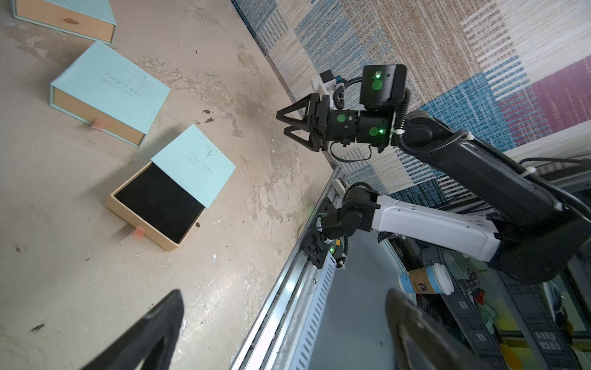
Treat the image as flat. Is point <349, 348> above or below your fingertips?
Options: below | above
below
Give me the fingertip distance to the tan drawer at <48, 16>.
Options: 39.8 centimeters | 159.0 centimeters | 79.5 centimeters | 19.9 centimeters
39.8 centimeters
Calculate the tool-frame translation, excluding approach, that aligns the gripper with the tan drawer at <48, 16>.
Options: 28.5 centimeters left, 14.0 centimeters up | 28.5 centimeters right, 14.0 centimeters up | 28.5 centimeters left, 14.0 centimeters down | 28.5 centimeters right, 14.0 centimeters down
28.5 centimeters left, 14.0 centimeters up
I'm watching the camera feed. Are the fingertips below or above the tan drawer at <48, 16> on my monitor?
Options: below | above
below
